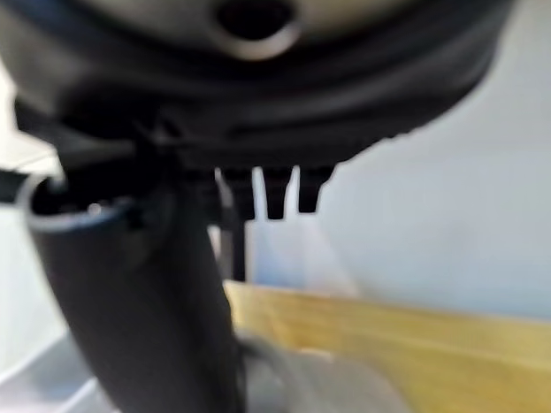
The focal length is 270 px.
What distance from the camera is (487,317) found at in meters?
0.136

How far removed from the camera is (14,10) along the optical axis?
0.039m

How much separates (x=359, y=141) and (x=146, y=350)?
0.072m

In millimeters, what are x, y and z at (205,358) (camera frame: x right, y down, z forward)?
(-19, 42, 73)

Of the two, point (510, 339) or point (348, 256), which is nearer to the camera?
point (510, 339)

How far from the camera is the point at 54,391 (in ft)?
0.568

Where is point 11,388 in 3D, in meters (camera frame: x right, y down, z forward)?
(-0.172, 0.119, 0.164)

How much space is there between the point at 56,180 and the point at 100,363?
1.85 inches

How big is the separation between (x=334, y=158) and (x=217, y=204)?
0.070m

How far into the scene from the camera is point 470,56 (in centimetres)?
4.8

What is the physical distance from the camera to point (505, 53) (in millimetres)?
182

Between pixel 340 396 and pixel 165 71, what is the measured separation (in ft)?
0.562

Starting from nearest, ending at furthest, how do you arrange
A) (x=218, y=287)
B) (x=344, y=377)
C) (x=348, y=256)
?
(x=218, y=287), (x=344, y=377), (x=348, y=256)

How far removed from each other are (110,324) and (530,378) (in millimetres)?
175

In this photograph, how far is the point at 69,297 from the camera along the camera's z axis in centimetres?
5.9

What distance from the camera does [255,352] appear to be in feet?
0.387

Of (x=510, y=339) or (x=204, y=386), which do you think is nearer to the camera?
(x=204, y=386)

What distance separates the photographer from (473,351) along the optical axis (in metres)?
0.136

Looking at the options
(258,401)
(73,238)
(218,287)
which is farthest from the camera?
(258,401)

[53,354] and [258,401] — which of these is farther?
[53,354]

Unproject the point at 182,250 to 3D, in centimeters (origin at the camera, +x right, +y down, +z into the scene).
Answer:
(-2.2, 1.1, 6.3)

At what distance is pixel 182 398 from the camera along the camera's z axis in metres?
0.075

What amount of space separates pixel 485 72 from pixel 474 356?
0.144 m
